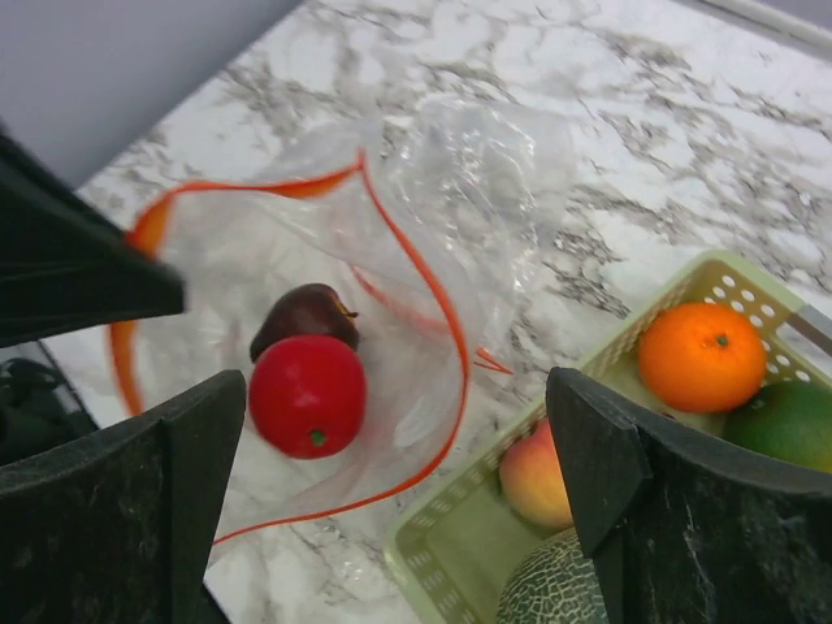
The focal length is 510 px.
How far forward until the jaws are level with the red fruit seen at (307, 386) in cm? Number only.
7.5
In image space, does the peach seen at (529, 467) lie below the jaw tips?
yes
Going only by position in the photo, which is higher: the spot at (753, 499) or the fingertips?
the fingertips
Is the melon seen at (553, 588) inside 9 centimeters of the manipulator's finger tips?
no
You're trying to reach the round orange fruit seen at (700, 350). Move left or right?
right
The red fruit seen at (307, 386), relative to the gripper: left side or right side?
left
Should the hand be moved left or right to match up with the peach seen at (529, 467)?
right
